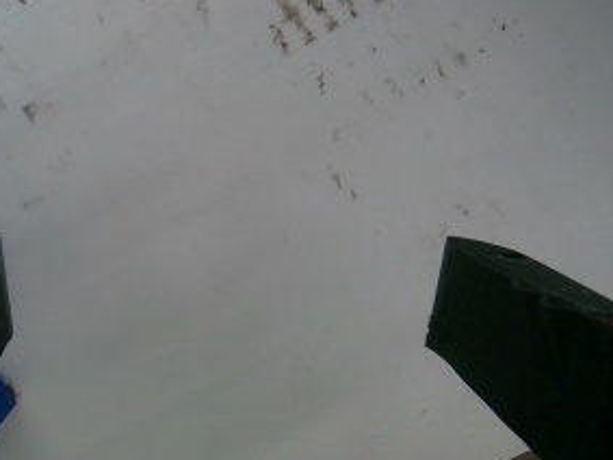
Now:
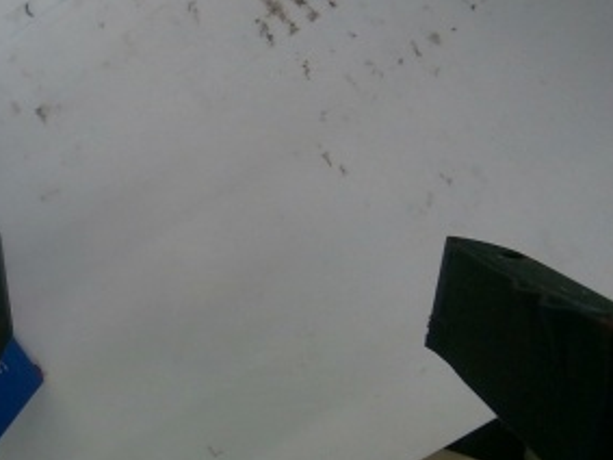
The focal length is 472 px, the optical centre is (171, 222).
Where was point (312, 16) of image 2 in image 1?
[332, 25]
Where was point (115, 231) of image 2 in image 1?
[104, 245]
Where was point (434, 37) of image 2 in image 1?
[460, 58]
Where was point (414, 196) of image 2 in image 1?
[427, 226]
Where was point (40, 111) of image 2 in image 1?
[28, 109]
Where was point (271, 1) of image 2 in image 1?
[288, 5]
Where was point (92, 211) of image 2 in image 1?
[79, 222]
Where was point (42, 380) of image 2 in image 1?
[15, 402]
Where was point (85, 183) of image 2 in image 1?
[73, 191]
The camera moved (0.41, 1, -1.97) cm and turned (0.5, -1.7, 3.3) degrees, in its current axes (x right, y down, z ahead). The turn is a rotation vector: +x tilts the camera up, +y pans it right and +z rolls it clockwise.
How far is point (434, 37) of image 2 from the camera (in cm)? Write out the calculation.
In image 1: (460, 58)
Lens distortion: small
With the camera's turn undone = (460, 58) rotated by (-0.5, 1.7, -3.3) degrees = (469, 43)
Parallax in x = 469 − 434 = 35 px
Pixels from centre = 469 − 171 = 298 px
Depth = (focal length × move right − pixels from centre × move ahead) ÷ parallax = (472 × 0.41 − 298 × (-1.97)) ÷ 35 = (193.52 − (-587.06)) ÷ 35 = 780.58 ÷ 35 = 22.3 cm
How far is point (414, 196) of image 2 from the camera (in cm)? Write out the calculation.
In image 1: (427, 226)
Lens distortion: small
With the camera's turn undone = (427, 226) rotated by (-0.5, 1.7, -3.3) degrees = (445, 215)
Parallax in x = 445 − 414 = 31 px
Pixels from centre = 445 − 171 = 274 px
Depth = (focal length × move right − pixels from centre × move ahead) ÷ parallax = (472 × 0.41 − 274 × (-1.97)) ÷ 31 = (193.52 − (-539.78)) ÷ 31 = 733.3 ÷ 31 = 23.7 cm
